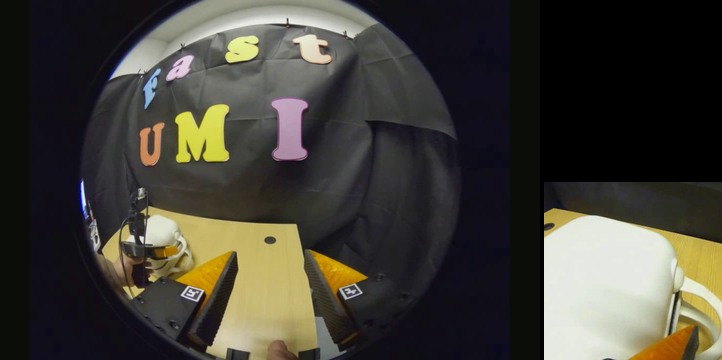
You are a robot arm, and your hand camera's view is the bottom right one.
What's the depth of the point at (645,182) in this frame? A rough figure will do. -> approximately 47 centimetres
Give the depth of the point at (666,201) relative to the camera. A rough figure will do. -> approximately 48 centimetres
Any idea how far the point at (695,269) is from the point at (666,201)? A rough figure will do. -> approximately 26 centimetres
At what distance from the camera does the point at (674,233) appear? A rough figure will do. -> approximately 56 centimetres
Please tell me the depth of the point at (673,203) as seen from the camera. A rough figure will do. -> approximately 48 centimetres
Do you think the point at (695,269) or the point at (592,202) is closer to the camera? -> the point at (695,269)
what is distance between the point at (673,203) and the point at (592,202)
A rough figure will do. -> approximately 33 centimetres
